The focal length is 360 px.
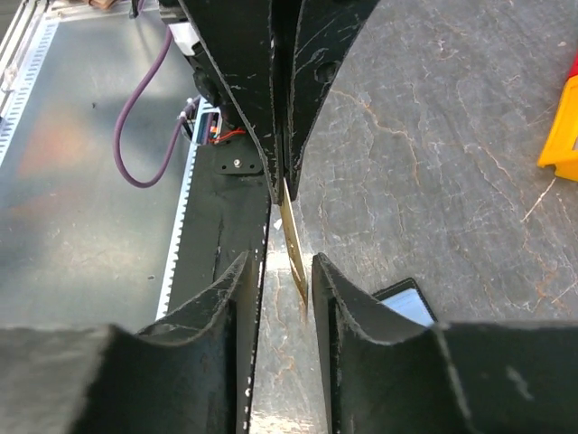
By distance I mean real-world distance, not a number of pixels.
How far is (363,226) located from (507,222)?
159 mm

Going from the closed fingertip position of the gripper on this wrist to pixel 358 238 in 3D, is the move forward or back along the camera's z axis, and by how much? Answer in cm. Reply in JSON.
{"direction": "forward", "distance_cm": 27.2}

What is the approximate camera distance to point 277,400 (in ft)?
1.228

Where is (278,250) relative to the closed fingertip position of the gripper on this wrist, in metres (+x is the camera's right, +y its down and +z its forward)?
(-0.009, 0.022, 0.285)

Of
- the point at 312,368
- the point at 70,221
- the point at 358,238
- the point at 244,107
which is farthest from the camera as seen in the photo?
the point at 70,221

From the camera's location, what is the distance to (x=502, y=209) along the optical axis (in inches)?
15.76

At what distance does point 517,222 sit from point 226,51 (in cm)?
40.3

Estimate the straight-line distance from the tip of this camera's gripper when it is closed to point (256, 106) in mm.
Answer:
63

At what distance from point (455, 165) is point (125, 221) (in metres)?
0.442

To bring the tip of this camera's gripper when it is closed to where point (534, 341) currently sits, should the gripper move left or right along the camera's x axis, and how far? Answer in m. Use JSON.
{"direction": "right", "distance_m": 0.025}

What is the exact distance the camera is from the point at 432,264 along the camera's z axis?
39.4cm

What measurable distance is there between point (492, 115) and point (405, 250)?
8.35 inches

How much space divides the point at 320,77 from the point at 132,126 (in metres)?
0.515

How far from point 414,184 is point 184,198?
0.985 ft

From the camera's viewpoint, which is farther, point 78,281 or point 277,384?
point 78,281

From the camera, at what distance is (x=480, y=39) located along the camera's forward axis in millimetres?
490

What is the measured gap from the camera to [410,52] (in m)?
0.506

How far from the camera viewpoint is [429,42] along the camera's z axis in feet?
1.660

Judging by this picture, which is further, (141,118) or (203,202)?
(141,118)

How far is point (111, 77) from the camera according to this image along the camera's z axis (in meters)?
0.604

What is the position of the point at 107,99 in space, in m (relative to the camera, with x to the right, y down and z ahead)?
(-0.299, -0.197, 0.585)

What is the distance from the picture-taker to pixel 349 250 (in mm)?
418

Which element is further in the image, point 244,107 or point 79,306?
point 79,306

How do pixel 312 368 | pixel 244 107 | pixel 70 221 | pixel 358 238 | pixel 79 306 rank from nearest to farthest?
pixel 244 107 < pixel 312 368 < pixel 358 238 < pixel 79 306 < pixel 70 221

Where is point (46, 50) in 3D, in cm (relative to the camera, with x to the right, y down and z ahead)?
(-46.0, -32.1, 66.8)

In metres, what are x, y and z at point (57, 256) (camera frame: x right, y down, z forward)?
(-0.322, 0.053, 0.490)

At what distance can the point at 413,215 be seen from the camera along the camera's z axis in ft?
1.371
